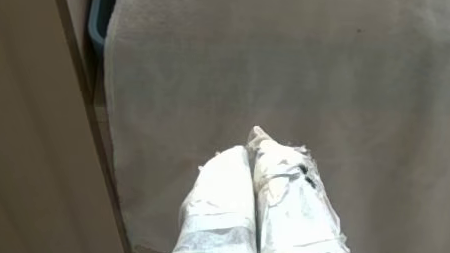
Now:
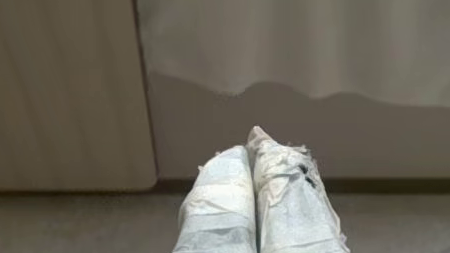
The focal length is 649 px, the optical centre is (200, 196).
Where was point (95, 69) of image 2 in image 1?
[69, 249]
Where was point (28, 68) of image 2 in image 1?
out of view
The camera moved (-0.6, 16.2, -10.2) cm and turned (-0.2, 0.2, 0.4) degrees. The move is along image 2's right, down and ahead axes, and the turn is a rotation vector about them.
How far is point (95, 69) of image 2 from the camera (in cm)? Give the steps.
Same point in image 1: (69, 249)
Lens distortion: small
Without the rotation = (69, 249) rotated by (0.2, -0.2, -0.4) degrees = (67, 248)
Shift in y = 248 − 69 = 179 px
Pixels from centre = 248 − 196 = 52 px
Depth = (focal length × move down − pixels from centre × move ahead) / shift = (649 × 16.2 − 52 × (-10.2)) / 179 = (10513.8 − (-530.4)) / 179 = 11044.2 / 179 = 61.7 cm
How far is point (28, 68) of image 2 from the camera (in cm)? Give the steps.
Same point in image 1: out of view, so can't triangulate
Depth by eye ≈ 61.9 cm
